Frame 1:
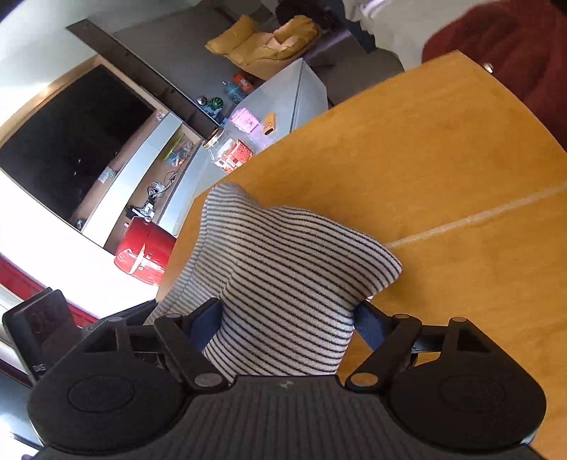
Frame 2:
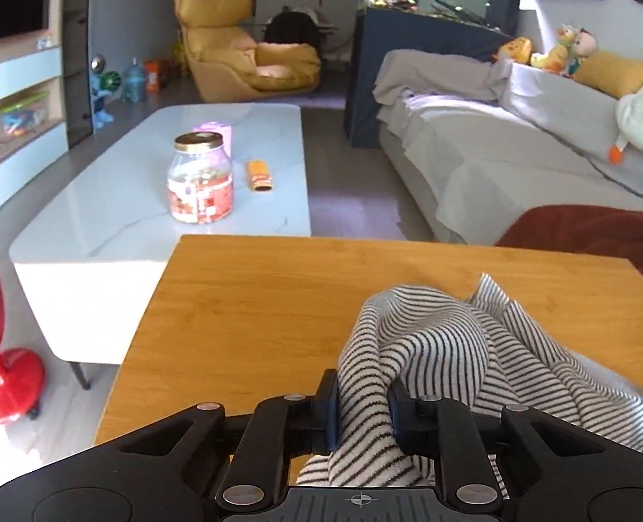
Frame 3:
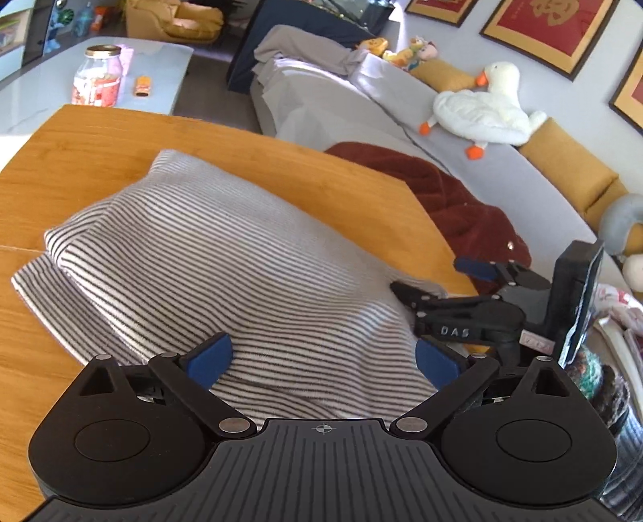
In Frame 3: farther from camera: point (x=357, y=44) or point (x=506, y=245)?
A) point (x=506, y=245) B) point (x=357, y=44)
B
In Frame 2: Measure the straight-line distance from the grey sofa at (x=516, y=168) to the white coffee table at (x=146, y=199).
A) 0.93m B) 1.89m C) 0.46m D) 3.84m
A
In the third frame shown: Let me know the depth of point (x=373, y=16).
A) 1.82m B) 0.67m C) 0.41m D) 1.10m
A
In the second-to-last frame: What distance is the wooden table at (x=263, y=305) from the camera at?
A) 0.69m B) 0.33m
B
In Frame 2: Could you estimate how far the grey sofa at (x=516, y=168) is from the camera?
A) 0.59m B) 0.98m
B
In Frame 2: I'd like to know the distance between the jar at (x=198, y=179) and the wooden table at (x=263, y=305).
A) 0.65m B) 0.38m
B
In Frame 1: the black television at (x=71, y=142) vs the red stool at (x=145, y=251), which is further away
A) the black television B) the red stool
A
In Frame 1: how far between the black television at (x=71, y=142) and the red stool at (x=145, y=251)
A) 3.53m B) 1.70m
B
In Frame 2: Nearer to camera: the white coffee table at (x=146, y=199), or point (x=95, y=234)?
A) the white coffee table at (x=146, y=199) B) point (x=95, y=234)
B
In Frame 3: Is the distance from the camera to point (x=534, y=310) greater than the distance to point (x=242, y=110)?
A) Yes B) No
B
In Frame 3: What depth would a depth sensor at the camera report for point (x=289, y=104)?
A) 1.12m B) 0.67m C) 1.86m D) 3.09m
A
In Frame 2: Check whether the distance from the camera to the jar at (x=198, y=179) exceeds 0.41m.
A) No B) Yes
B
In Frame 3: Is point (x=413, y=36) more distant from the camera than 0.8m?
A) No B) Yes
B
